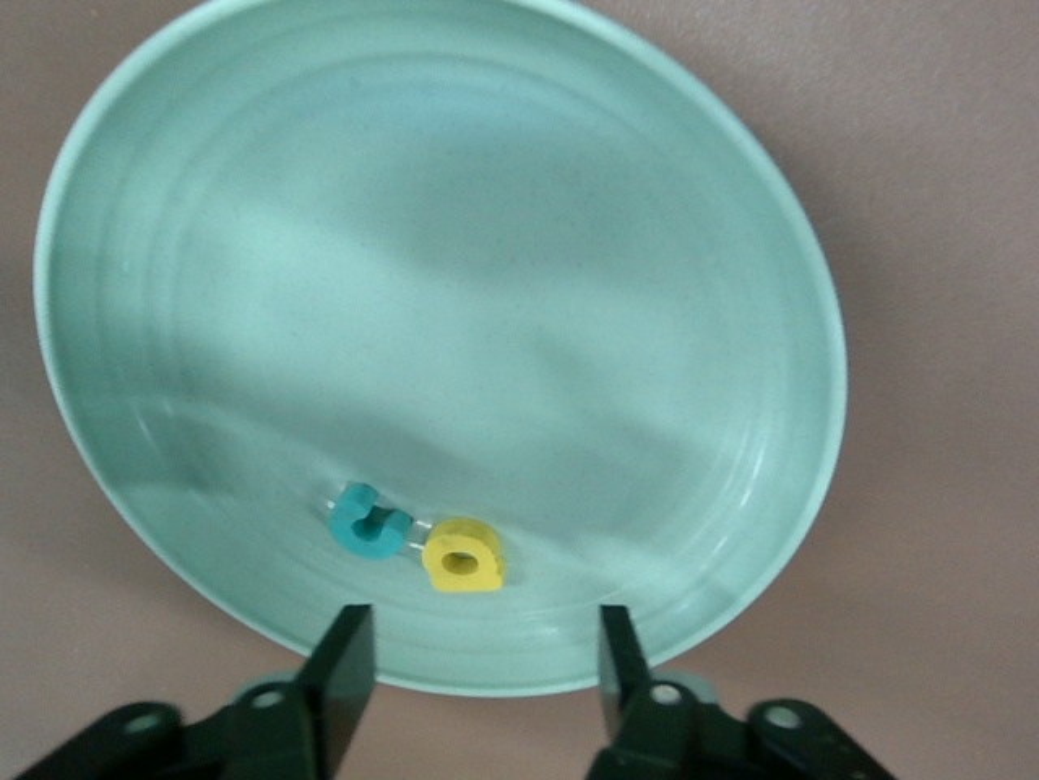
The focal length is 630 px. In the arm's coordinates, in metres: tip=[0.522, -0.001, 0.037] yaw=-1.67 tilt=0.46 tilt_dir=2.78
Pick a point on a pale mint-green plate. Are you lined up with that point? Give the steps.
Pale mint-green plate: at (456, 255)
Where the gripper would land: (505, 536)
Gap right in the image ≈ -0.011 m
Gap up in the image ≈ 0.087 m
Image right, in the arm's axes = (cos(yaw), sin(yaw)) = (cos(-1.67), sin(-1.67)) = (-0.099, -0.995)
Image up, in the arm's axes = (-sin(yaw), cos(yaw)) = (0.995, -0.099)
Move = gap right · image right + gap up · image up = -0.011 · (-0.099, -0.995) + 0.087 · (0.995, -0.099) = (0.088, 0.002) m
Goal = tip + move = (0.522, -0.001) + (0.088, 0.002) = (0.610, 0.001) m
Length of the move = √(0.088² + 0.002²) = 0.088 m
Lined up (within 0.02 m)? 0.088 ≥ 0.02, so no
